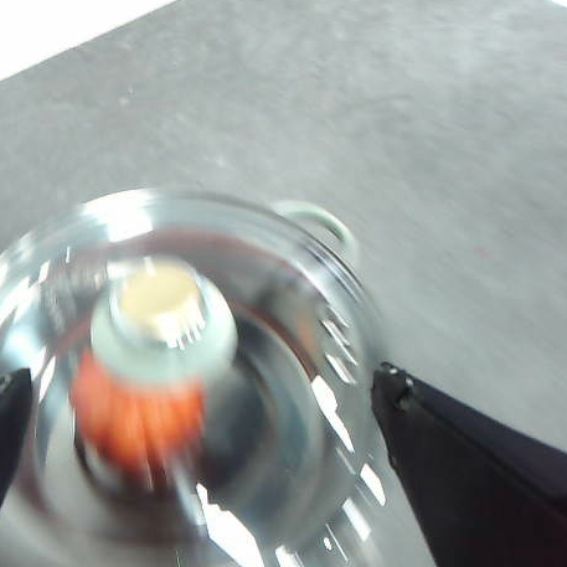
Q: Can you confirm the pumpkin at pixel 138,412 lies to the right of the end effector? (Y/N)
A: N
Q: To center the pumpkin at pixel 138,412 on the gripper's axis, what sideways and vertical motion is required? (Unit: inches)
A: 1.4 in to the left; 4.2 in down.
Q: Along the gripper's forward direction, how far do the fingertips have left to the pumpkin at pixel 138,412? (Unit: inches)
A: Approx. 5.7 in.
